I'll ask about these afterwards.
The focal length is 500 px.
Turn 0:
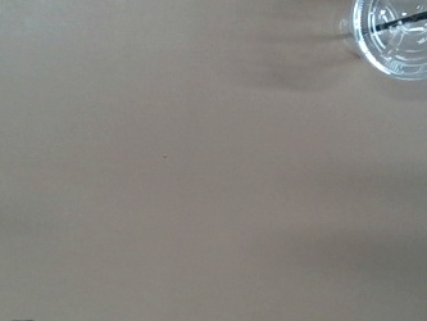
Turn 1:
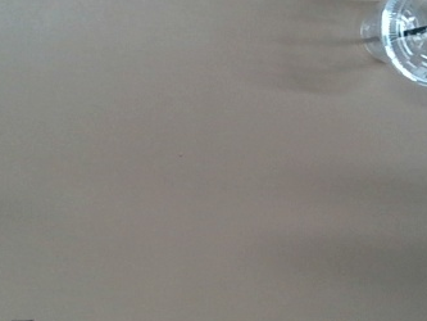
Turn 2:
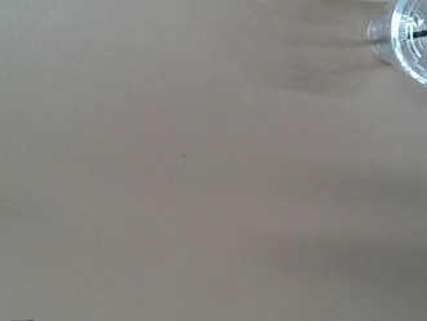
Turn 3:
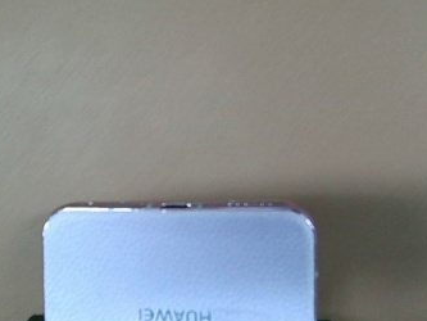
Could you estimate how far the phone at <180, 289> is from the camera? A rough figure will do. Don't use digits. Thirteen centimetres.
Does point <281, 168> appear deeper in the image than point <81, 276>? Yes.
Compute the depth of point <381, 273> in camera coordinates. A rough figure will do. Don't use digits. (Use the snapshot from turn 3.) Sixteen centimetres.
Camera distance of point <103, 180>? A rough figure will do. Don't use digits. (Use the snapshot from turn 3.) Seventeen centimetres.
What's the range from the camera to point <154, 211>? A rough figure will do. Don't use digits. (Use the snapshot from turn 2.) Fifty-eight centimetres.
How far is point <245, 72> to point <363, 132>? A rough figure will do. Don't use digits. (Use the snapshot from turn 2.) Fifteen centimetres.
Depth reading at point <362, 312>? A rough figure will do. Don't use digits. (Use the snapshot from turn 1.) Sixty centimetres.
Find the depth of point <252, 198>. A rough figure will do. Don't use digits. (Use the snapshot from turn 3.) Sixteen centimetres.
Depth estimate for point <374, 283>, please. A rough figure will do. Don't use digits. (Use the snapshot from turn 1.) Fifty-nine centimetres.
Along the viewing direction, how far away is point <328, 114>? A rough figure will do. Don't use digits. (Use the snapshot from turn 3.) Sixteen centimetres.
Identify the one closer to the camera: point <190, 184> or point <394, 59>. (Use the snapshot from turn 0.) Point <394, 59>.
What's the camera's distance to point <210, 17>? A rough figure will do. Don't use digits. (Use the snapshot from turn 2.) Fifty-three centimetres.
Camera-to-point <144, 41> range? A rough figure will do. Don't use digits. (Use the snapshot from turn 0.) Fifty-four centimetres.
